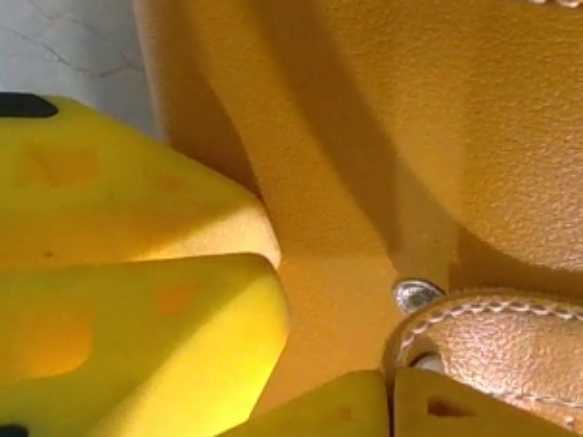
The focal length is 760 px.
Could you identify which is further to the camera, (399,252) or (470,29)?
(399,252)

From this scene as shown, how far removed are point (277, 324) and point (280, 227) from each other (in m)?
0.015

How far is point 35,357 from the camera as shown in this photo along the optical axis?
8.6 cm

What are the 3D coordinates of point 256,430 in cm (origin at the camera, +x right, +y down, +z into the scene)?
(-0.3, 2.1, 7.8)

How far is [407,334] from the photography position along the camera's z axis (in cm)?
10.2

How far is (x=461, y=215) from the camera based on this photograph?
0.095 metres

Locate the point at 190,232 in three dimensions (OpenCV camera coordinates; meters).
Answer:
(-0.014, 0.002, 0.107)

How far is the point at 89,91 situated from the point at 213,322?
77 millimetres

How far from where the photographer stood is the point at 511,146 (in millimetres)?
85

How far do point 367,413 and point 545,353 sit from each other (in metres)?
0.031

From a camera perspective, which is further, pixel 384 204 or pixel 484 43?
pixel 384 204

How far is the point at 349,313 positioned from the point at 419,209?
0.99 inches

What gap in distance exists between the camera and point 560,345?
0.319ft

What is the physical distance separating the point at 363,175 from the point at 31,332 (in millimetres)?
43

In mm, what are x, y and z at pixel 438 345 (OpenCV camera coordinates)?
(20, 17, 102)

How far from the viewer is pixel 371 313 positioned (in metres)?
0.114

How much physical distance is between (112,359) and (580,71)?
0.191 ft

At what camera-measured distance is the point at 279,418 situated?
0.265 feet

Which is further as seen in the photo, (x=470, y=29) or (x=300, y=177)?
(x=300, y=177)

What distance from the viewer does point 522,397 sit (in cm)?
10.4

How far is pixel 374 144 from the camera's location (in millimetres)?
95
